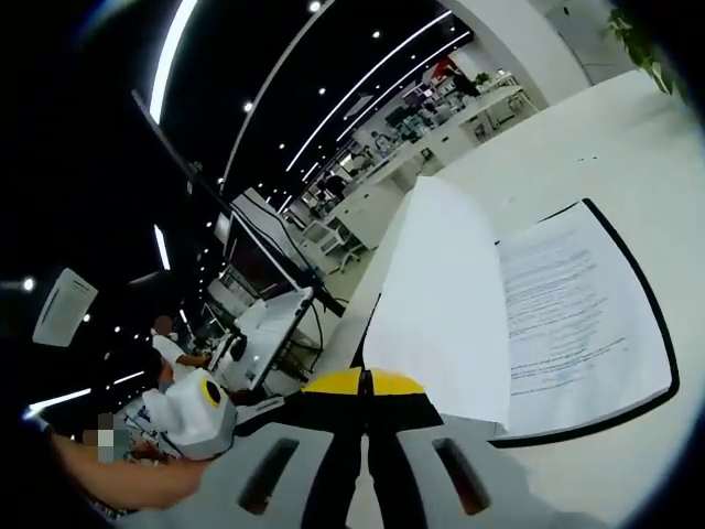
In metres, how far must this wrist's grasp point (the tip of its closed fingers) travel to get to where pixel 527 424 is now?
0.160

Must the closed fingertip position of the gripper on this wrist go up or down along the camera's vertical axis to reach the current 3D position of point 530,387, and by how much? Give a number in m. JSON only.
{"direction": "down", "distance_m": 0.049}

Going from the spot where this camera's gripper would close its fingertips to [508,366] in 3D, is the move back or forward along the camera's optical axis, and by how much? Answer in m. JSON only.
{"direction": "forward", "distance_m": 0.066}

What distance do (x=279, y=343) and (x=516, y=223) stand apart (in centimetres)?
51.4

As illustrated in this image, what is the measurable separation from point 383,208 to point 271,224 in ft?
8.943

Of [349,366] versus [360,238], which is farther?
[360,238]

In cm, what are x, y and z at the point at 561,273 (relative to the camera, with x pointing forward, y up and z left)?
(20.4, -0.5, -24.0)

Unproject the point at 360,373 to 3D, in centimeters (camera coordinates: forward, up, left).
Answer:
(10.4, -4.9, 0.1)

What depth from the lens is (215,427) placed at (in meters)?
0.127

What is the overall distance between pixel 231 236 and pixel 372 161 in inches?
222.45

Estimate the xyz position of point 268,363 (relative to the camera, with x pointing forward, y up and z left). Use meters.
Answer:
(0.417, -0.189, 0.189)

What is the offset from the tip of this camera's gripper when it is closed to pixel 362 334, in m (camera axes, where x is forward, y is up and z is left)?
(0.355, -0.076, 0.002)

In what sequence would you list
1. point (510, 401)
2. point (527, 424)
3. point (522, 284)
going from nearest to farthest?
point (527, 424)
point (510, 401)
point (522, 284)

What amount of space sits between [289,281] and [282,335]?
0.117 m

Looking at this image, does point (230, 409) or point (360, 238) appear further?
point (360, 238)

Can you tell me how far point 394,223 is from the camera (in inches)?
34.64

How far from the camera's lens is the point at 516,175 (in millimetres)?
442

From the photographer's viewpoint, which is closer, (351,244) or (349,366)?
(349,366)

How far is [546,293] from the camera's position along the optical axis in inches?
8.16

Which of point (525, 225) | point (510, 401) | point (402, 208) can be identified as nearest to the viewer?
point (510, 401)

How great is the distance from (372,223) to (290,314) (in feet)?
7.833

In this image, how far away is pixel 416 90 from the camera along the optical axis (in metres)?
3.722

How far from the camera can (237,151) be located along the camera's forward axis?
2.960 metres

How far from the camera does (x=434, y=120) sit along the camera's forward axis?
3.372m

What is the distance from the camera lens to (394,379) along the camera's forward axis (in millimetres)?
98

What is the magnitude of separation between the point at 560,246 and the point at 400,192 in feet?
9.104

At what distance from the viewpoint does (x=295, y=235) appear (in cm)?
360.0
